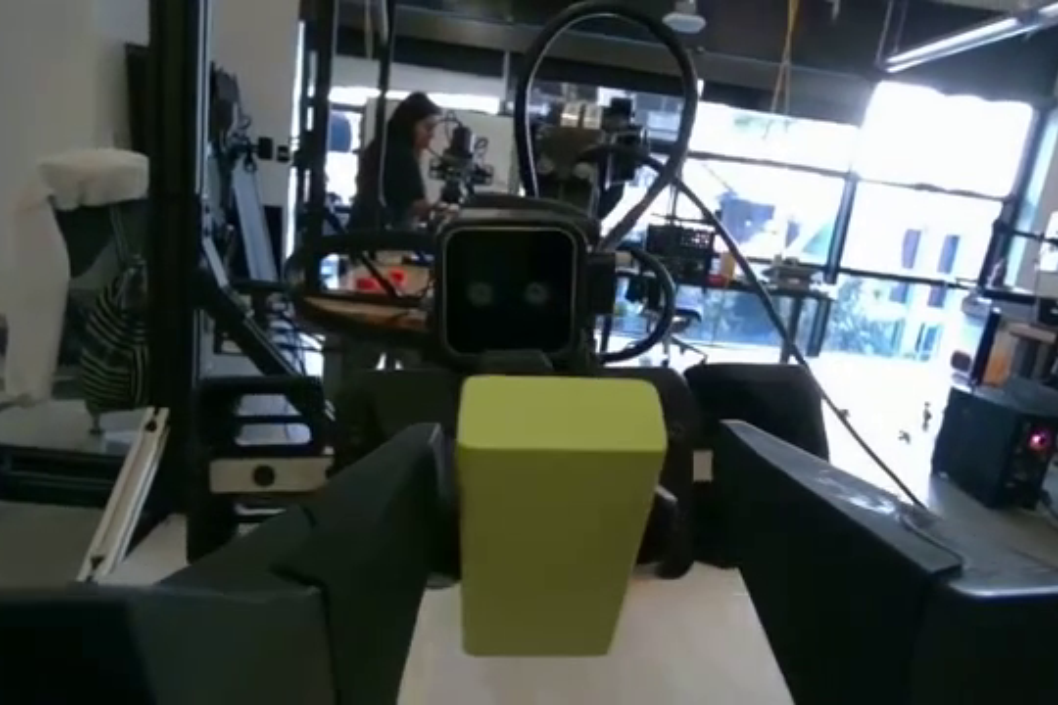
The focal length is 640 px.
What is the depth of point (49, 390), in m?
1.82
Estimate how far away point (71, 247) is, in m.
1.80
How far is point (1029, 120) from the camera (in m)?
4.30
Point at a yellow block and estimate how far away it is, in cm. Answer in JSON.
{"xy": [561, 433], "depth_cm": 9.2}
